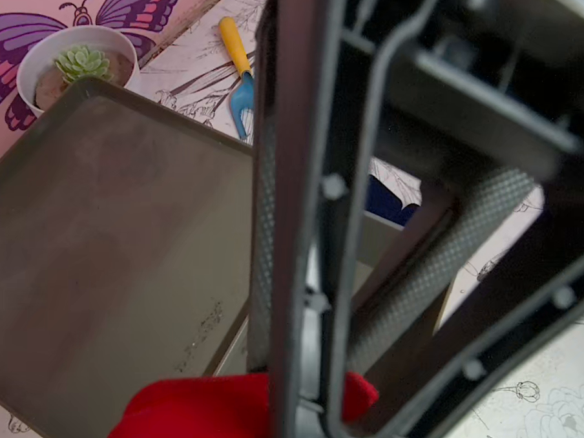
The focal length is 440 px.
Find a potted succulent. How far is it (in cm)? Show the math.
Pixel: (83, 51)
Edges: (17, 81), (134, 48)
Apparent size = √((134 - 17)² + (81 - 48)²) = 122 px
Physical size ≈ 13.0 cm
Depth = focal length · physical size / apparent size = 440 · 13.0 / 122 = 46.9 cm
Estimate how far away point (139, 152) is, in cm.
29.1
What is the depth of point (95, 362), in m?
0.234
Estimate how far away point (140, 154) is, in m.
0.291
